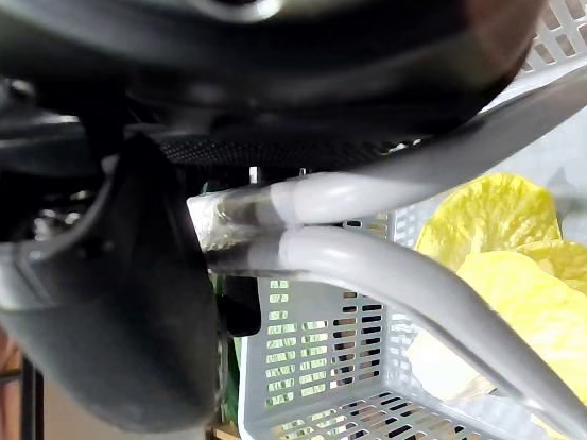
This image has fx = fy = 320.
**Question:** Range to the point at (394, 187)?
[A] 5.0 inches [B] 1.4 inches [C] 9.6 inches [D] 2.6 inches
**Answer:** [D]

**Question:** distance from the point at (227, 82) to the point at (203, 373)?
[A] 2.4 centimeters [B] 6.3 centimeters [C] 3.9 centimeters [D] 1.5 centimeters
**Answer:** [B]

